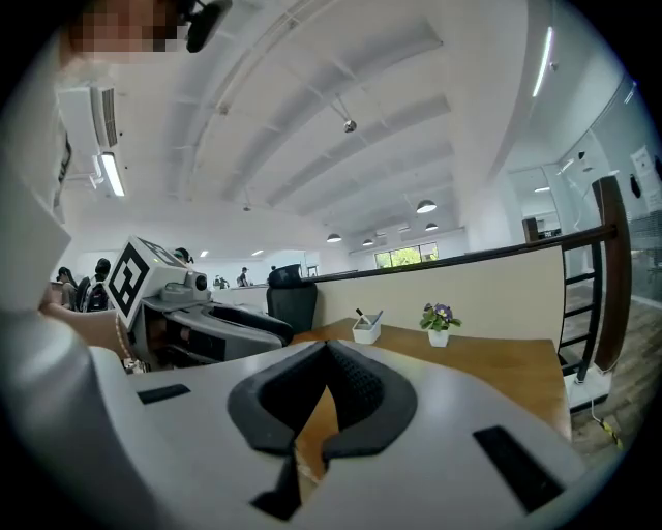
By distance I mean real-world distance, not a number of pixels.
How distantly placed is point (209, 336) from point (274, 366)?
0.221 ft

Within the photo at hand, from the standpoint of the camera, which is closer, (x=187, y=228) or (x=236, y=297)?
(x=236, y=297)

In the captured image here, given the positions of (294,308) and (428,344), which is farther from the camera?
(294,308)

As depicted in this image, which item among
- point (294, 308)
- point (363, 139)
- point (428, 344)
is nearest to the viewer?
point (428, 344)

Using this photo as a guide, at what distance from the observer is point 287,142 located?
2.48m

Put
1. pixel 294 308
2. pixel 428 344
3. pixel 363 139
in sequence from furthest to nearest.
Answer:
pixel 363 139 → pixel 294 308 → pixel 428 344

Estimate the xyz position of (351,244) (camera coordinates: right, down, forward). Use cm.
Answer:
(84.6, -66.9, 608.0)

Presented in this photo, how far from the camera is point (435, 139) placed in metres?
2.60

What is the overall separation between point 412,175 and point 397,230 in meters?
2.31

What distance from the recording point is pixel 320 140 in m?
2.72

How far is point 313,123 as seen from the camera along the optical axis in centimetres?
230.8

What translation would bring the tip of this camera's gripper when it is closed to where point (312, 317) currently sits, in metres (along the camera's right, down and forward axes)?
(-0.106, 0.320, 0.907)

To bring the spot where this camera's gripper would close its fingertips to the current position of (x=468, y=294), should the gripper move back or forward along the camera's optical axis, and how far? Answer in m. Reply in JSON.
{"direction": "forward", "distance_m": 0.485}

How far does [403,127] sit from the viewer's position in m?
2.44

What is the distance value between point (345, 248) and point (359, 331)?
5.57 meters

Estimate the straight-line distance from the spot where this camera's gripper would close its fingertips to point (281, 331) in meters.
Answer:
0.07

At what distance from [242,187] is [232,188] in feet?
0.92

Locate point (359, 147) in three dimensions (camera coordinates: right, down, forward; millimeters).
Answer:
(663, -2545, 2997)

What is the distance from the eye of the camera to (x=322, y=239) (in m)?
6.00

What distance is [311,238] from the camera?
5.84m

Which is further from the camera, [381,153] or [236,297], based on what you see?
[381,153]

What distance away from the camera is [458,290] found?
2.037 feet

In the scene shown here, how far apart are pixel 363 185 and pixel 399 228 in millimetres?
2414

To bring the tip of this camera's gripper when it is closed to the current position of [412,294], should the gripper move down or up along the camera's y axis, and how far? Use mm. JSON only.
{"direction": "down", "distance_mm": 120}

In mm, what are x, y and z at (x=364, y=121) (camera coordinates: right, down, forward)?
(668, -2678, 2355)

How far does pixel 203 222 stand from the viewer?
3.41m

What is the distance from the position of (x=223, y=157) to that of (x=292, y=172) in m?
1.63
